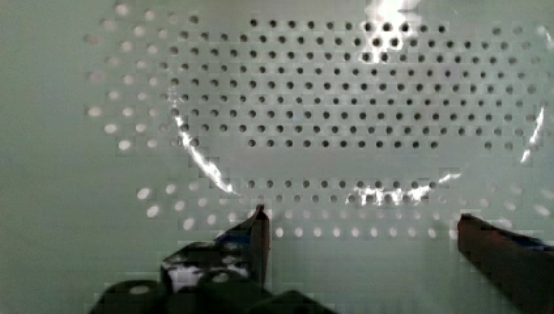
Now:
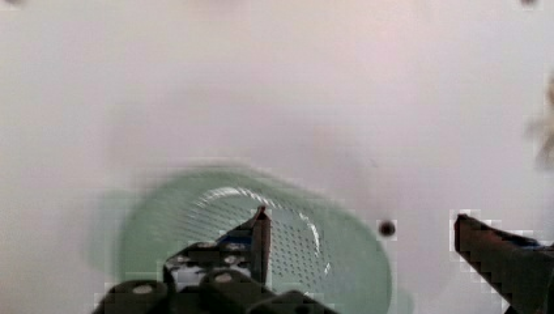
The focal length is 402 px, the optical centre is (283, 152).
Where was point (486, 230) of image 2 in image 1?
on the gripper
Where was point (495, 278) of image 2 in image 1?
on the gripper
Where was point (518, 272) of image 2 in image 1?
on the gripper
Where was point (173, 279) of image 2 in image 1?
on the gripper
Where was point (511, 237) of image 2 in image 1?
on the gripper
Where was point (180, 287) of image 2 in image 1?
on the gripper
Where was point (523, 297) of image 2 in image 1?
on the gripper
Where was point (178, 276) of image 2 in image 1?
on the gripper
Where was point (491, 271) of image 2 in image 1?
on the gripper
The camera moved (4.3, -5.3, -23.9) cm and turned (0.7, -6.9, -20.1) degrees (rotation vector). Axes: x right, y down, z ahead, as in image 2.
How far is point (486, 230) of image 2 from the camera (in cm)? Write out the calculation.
In image 1: it moves with the camera, so can't triangulate
Depth by eye ≈ 15.0 cm
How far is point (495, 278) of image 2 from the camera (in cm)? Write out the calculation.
In image 1: it moves with the camera, so can't triangulate
Depth by eye ≈ 14.2 cm
